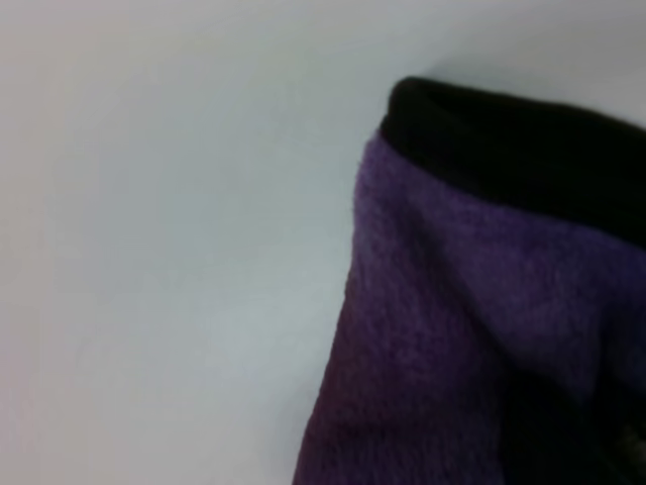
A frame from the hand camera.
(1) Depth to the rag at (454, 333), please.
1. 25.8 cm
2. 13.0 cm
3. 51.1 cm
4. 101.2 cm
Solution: 2
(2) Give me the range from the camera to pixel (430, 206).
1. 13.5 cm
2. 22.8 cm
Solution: 1
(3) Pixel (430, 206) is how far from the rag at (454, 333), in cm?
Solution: 2.8 cm.
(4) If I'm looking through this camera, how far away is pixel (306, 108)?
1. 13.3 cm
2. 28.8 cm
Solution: 1
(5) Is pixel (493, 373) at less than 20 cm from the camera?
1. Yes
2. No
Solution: 1
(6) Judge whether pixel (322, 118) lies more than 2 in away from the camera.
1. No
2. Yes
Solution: 2
